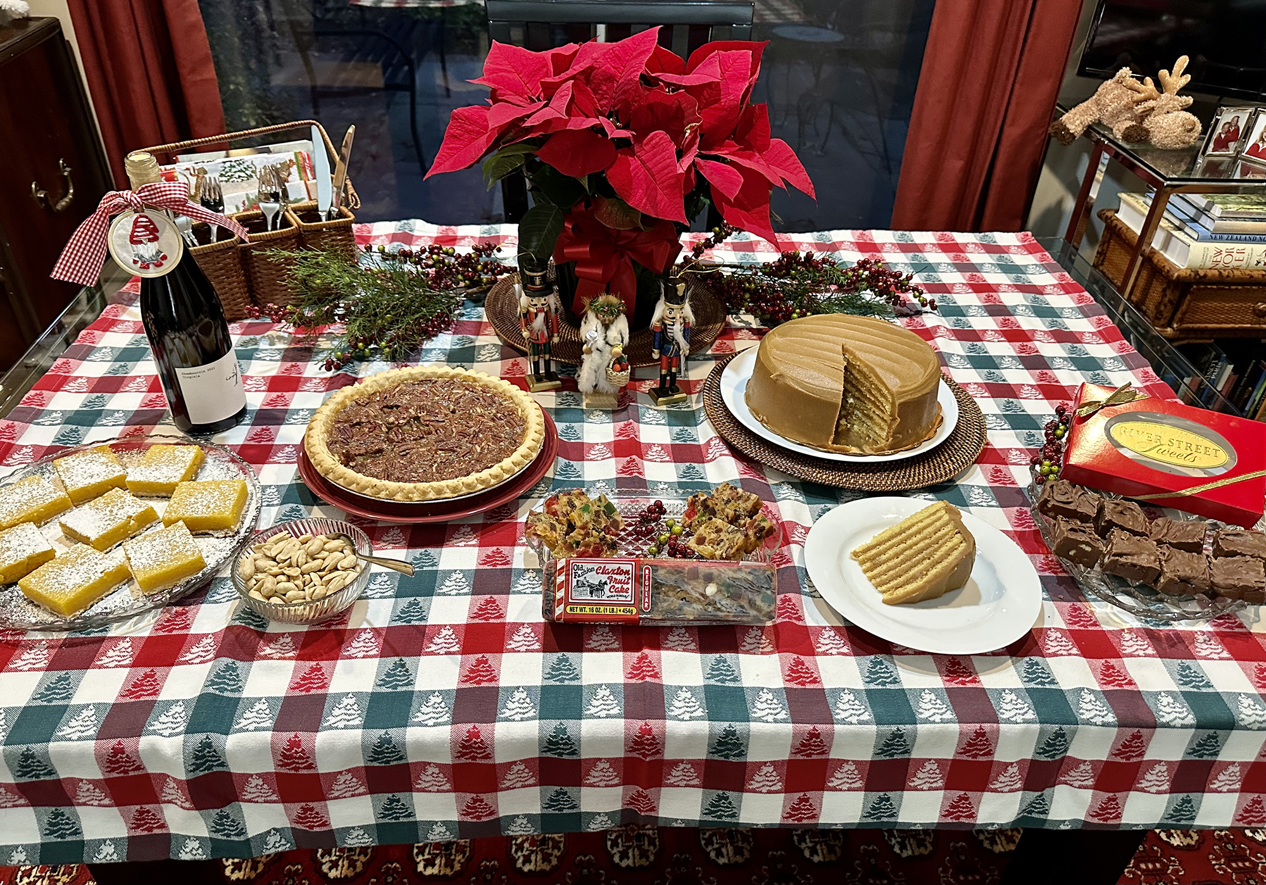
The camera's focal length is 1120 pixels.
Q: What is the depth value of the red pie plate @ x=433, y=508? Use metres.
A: 1.14 metres
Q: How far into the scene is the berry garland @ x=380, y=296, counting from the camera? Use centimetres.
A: 145 centimetres
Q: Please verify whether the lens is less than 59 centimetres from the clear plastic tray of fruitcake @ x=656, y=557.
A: Nope
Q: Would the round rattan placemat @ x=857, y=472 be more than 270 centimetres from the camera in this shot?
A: Nope
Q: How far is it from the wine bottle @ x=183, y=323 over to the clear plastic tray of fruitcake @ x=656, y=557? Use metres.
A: 0.57 metres
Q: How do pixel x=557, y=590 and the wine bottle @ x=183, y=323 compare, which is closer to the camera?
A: Pixel x=557, y=590
